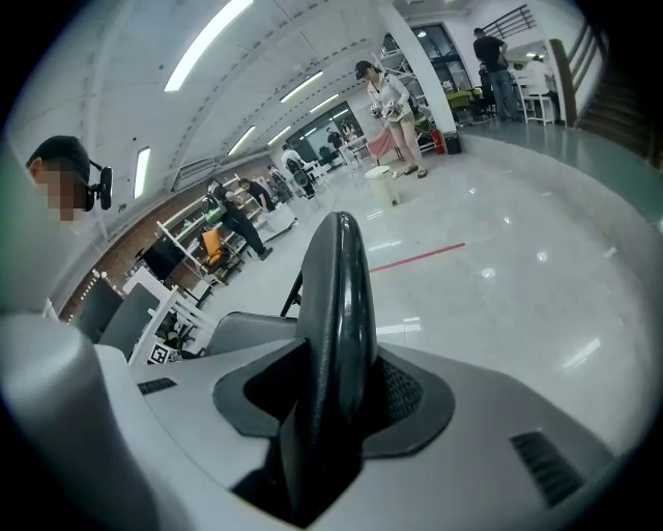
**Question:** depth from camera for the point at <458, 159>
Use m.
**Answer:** ~1.61 metres

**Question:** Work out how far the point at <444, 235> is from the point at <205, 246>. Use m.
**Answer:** ~4.02 metres

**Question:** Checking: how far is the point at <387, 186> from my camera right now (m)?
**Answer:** ~1.40 metres

